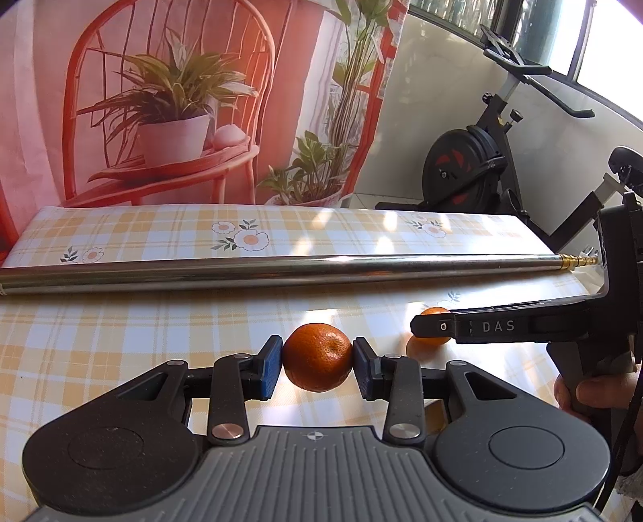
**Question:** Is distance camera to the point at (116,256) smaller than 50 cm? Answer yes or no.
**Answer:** Yes

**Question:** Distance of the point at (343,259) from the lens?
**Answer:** I'd estimate 28.1 cm.

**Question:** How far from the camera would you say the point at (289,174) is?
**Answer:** Roughly 77.2 cm.

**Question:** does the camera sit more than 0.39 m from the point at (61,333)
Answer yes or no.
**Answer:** No

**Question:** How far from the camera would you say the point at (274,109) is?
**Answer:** Roughly 59.1 cm.

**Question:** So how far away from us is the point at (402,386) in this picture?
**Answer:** Its depth is about 8.0 cm.

